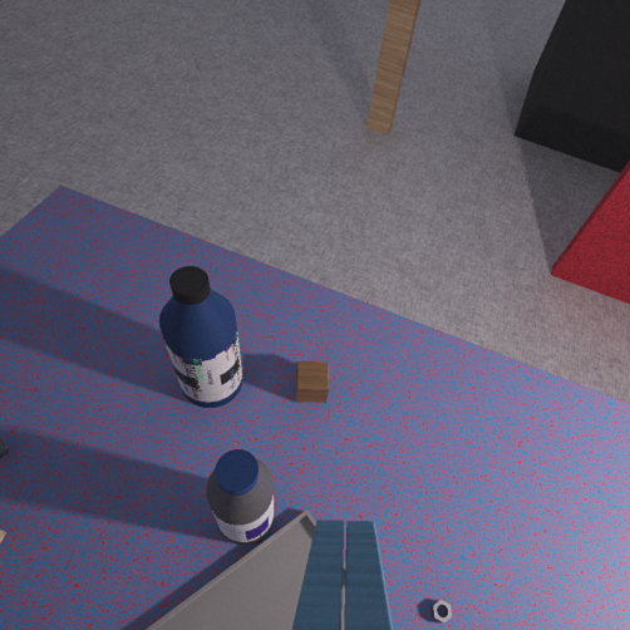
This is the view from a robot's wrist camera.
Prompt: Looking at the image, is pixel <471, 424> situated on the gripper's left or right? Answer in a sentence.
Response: Horizontally, pixel <471, 424> is offset from the gripper to the right.

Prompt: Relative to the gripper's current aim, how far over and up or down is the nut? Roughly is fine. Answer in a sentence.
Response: In the plane at right angles to the fingers, the tool must move to align with the nut by 9 centimeters right and 25 centimeters down.

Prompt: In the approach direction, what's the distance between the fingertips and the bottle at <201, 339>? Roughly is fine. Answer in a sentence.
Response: Measured along the approach axis, the fingertips are short of the bottle at <201, 339> by 29 centimeters.

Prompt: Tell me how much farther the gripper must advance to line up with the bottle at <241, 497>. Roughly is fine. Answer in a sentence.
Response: Measured along the approach axis, the fingertips are short of the bottle at <241, 497> by 21 centimeters.

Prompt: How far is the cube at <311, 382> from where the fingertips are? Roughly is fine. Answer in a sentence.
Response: The separation between the fingertips and the cube at <311, 382> measures 38 centimeters.

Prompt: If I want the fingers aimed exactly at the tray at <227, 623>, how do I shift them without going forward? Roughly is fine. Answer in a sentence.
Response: To point right at the tray, I need to shift 10 centimeters left and 24 centimeters down.

